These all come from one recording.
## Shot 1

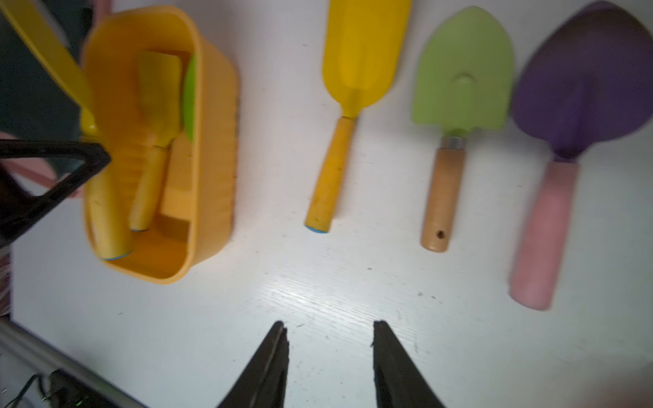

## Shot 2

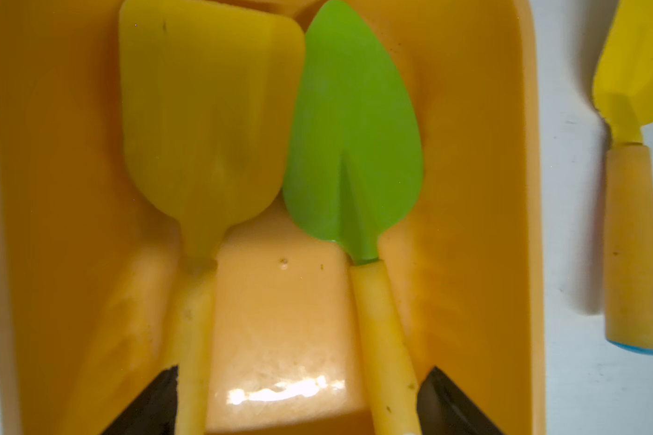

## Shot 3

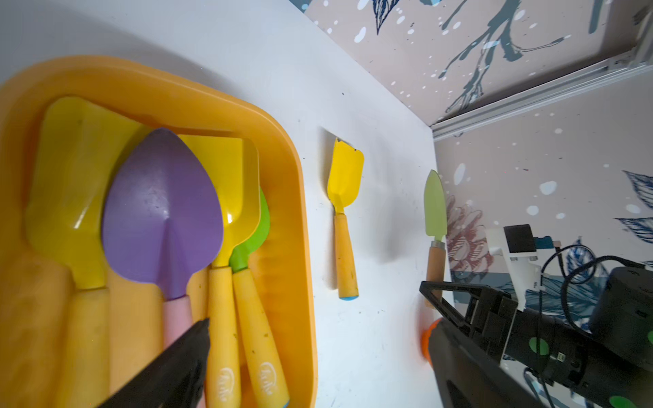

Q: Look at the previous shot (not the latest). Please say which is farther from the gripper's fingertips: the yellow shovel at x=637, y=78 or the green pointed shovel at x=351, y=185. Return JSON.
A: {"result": "yellow shovel"}
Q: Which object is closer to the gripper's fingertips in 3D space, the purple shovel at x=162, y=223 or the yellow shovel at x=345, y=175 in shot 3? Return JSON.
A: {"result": "purple shovel"}
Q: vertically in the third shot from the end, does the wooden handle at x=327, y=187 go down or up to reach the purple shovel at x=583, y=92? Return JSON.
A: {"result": "up"}
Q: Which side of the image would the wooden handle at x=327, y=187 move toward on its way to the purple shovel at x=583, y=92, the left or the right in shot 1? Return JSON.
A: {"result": "right"}
